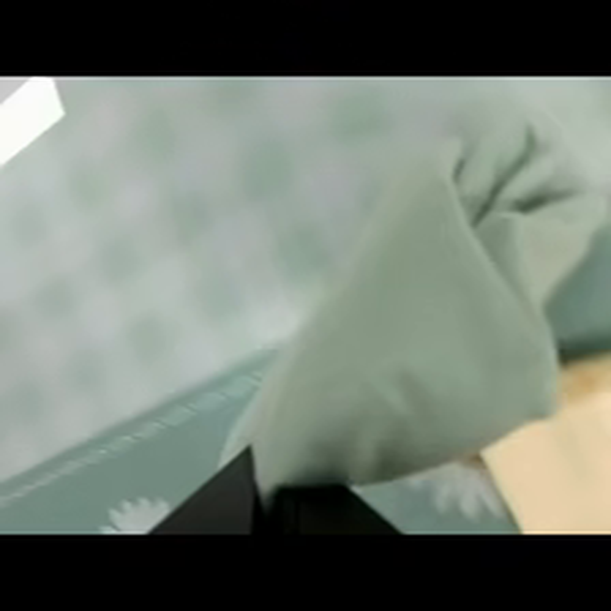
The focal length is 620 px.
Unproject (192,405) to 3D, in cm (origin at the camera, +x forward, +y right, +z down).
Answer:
(56.5, -6.6, 5.9)

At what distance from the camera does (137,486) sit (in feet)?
1.972

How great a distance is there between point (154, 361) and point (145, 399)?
3.8cm

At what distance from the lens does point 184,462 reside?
1.892ft

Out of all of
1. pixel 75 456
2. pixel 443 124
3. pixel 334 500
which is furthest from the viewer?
pixel 75 456

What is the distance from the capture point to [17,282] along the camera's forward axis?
0.628 metres

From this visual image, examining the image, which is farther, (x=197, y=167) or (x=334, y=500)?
(x=197, y=167)

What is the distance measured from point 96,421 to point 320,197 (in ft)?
1.003

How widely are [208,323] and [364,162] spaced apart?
0.188m

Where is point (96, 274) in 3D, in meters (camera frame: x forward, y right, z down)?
(0.589, -0.159, -0.062)

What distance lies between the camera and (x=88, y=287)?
1.951 ft

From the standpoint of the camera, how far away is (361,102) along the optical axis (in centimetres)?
47.6

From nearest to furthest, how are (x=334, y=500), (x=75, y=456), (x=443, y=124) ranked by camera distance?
(x=334, y=500) → (x=443, y=124) → (x=75, y=456)

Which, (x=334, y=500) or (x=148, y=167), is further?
(x=148, y=167)

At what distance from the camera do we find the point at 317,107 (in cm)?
49.0

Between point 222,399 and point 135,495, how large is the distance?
0.460 feet

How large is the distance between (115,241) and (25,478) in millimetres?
274

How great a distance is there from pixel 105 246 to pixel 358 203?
0.798 feet

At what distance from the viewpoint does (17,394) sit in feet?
2.112

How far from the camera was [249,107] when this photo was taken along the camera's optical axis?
51.3 centimetres

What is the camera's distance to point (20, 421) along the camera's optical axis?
2.122 feet

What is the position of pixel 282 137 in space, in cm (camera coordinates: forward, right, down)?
(50.3, 1.4, -16.3)
